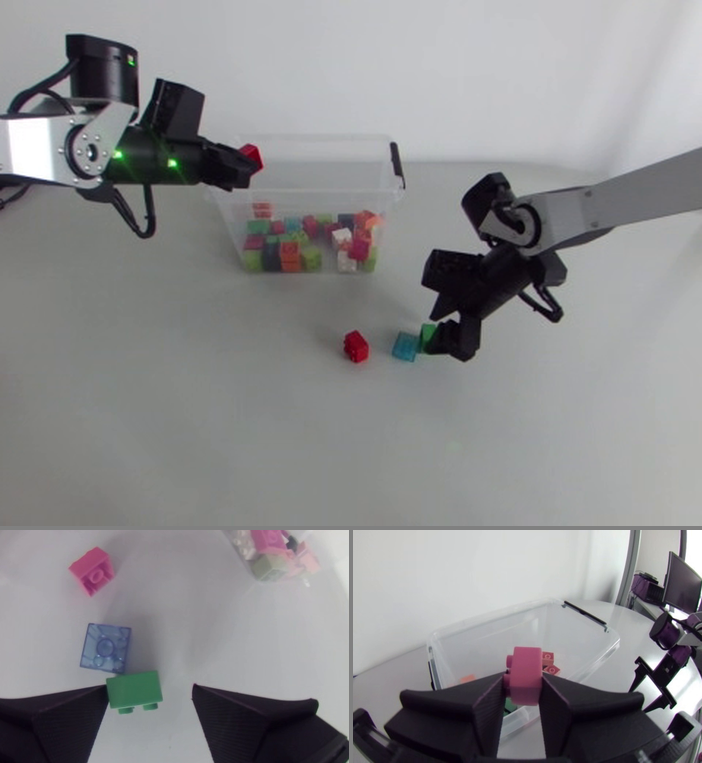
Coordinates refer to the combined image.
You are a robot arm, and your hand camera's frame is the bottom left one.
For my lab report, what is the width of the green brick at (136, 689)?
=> Measured across, the green brick at (136, 689) comes to 1.9 cm.
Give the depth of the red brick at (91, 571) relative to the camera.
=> The camera is separated from the red brick at (91, 571) by 12.0 cm.
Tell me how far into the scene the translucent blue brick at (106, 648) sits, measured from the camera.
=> The camera's distance to the translucent blue brick at (106, 648) comes out to 11.0 cm.
